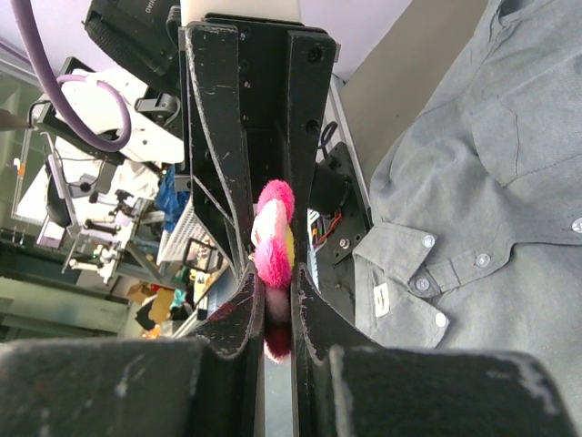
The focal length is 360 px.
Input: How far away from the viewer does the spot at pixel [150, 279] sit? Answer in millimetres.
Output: 3358
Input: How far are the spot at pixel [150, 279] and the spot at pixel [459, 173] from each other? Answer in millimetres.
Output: 3423
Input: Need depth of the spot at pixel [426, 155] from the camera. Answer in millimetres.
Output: 370
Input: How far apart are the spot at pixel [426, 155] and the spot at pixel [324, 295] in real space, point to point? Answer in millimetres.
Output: 217
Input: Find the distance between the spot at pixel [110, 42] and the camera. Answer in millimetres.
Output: 222
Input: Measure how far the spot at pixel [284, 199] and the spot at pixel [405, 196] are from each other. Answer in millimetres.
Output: 284
